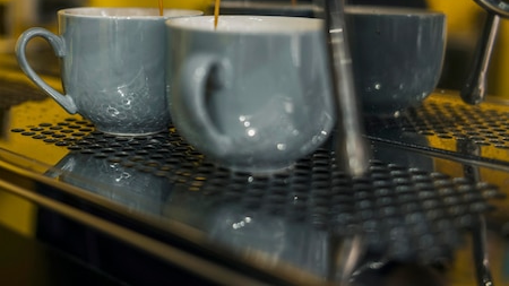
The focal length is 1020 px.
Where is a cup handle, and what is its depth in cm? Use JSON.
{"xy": [198, 92], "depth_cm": 50.2}
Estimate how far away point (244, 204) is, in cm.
49.5
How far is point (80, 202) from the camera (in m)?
0.501
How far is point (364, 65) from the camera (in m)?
0.645
